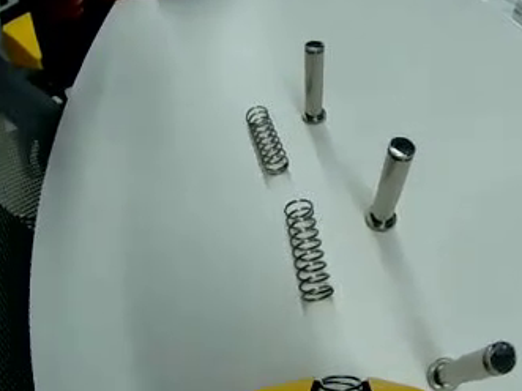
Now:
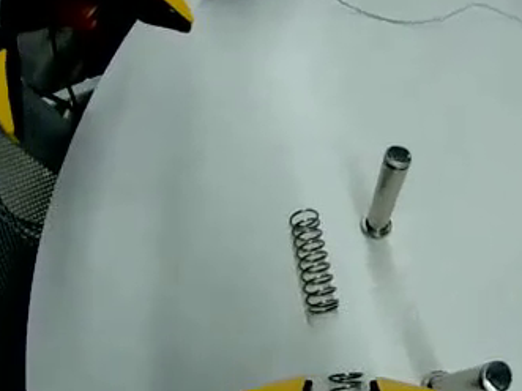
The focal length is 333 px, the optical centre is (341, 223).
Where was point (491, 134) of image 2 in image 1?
[409, 53]
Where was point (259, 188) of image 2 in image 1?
[225, 107]
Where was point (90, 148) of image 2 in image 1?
[83, 114]
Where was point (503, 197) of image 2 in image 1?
[423, 90]
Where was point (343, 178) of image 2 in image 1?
[289, 92]
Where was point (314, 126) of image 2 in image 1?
[264, 64]
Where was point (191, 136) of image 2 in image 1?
[168, 86]
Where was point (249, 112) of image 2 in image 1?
[212, 64]
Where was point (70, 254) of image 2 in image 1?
[74, 185]
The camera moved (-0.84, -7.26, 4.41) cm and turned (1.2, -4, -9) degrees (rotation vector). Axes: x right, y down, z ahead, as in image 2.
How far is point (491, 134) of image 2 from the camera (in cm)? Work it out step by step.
Match in image 1: (409, 53)
Lens distortion: too large to triangulate
Depth ≈ 23.3 cm
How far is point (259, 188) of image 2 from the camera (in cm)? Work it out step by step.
Match in image 1: (225, 107)
Lens distortion: too large to triangulate
Depth ≈ 19.0 cm
